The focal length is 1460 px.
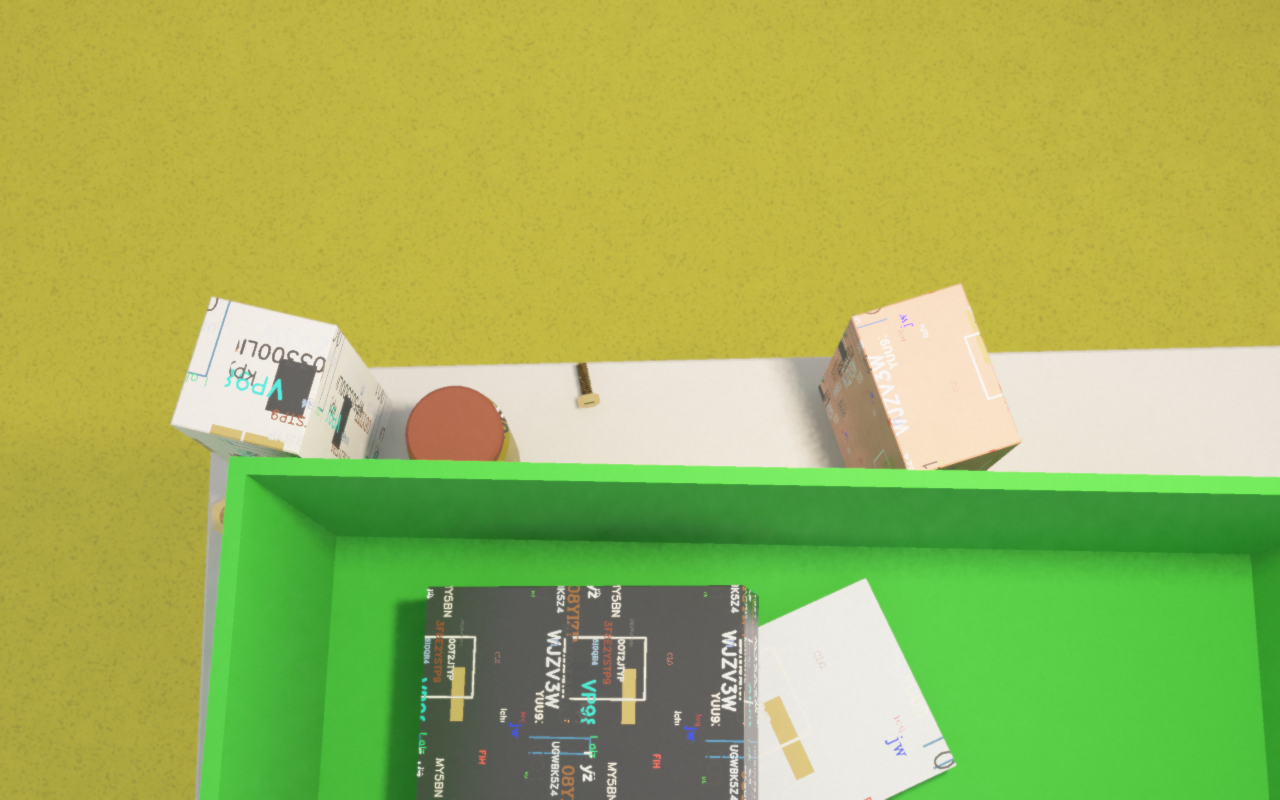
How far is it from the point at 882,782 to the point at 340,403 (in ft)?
1.283

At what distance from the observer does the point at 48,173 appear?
2010 millimetres

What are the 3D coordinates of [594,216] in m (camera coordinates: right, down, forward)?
(-0.062, -0.250, 1.991)

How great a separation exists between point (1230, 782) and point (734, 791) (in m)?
0.324

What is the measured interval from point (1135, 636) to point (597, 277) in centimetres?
116.1

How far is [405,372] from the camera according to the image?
0.961 meters

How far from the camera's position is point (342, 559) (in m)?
0.930

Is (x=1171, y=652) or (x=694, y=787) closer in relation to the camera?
(x=694, y=787)

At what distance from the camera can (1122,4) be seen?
2.061 m

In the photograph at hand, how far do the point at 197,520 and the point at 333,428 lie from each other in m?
1.156

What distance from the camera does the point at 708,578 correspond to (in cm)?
92.6

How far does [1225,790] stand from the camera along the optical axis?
0.894 meters

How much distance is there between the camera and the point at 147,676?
185.1cm

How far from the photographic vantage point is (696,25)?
2.057m

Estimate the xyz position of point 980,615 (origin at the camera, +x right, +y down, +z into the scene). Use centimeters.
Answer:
(21.5, 13.6, 91.9)

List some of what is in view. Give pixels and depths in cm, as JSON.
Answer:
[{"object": "bolt", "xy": [586, 388], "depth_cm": 94.9}]

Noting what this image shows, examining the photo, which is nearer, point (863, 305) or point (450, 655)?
point (450, 655)

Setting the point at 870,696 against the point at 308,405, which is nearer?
the point at 308,405
